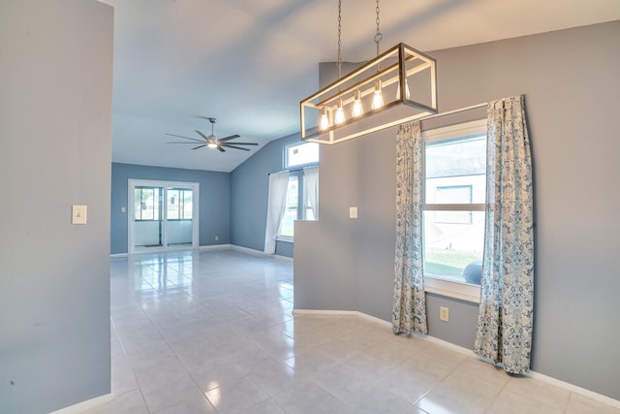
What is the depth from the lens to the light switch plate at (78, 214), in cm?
187.3
